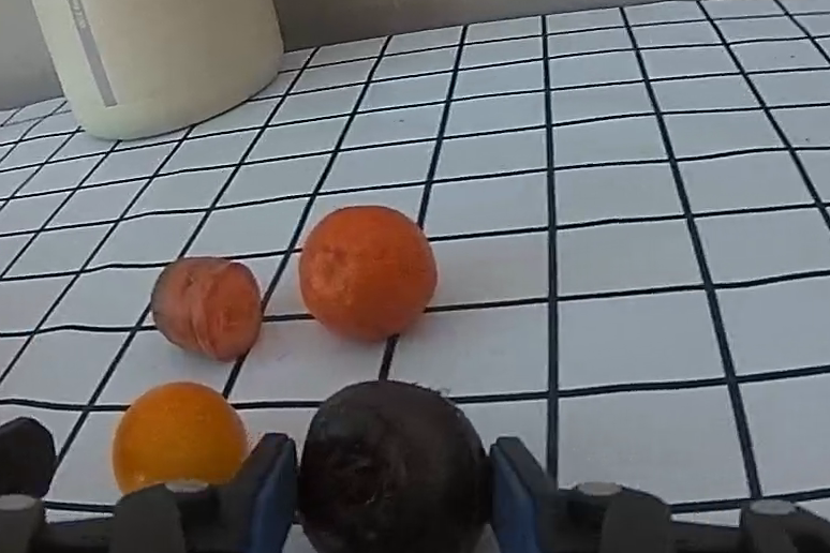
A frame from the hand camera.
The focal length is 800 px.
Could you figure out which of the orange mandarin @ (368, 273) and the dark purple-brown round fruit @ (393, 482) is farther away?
the orange mandarin
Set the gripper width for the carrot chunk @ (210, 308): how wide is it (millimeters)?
about 35 millimeters
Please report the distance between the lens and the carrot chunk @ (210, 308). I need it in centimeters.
about 23.0 centimeters
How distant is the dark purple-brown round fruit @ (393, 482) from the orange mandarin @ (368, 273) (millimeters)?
about 95 millimeters
